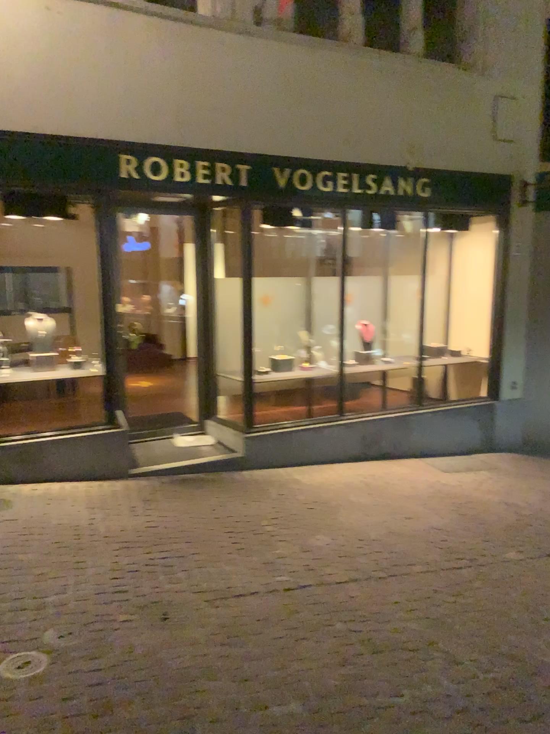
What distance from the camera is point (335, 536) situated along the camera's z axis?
445 cm

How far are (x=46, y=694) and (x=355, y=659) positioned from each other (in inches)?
54.2

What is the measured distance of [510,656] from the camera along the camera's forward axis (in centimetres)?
302

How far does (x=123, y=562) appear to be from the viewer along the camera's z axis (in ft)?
12.3

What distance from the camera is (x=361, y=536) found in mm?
4480

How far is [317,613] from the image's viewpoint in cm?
331

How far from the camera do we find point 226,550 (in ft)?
13.3

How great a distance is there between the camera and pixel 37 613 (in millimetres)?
3088

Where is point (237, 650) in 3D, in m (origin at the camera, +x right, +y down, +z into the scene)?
(-0.17, 1.39, 2.89)

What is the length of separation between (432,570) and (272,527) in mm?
1197

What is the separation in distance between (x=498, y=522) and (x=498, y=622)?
1680mm

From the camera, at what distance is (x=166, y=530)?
169 inches

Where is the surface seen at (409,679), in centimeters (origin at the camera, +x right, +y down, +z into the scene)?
(61, 145, 275)

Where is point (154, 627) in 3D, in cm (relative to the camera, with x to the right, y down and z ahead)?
(-60, 134, 304)

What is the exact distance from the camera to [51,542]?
3.93 m
